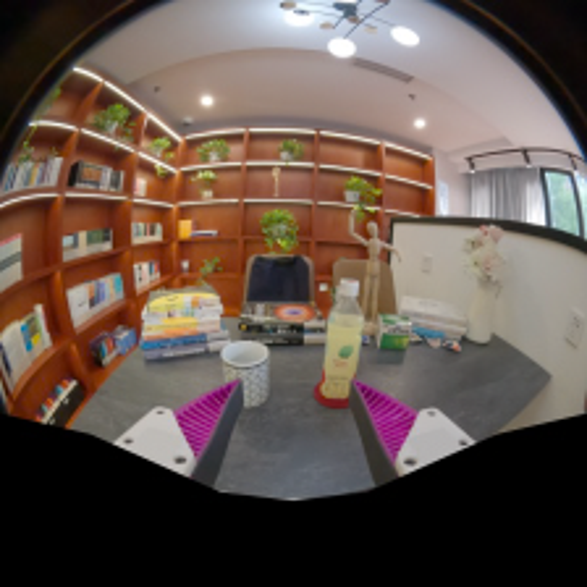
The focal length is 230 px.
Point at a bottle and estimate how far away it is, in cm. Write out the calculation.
Pixel: (344, 321)
Opposite edges: (327, 340), (361, 346)
Size in pixels = √((361 - 327)² + (346 - 340)²) = 35 px
Actual size ≈ 5.4 cm
Depth = focal length × actual size / size in pixels = 230 × 5.4 / 35 = 35.5 cm
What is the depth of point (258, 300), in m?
1.22
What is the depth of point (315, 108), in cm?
180.8
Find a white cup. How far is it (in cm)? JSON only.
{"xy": [245, 368], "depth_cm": 32.9}
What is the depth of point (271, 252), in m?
2.62
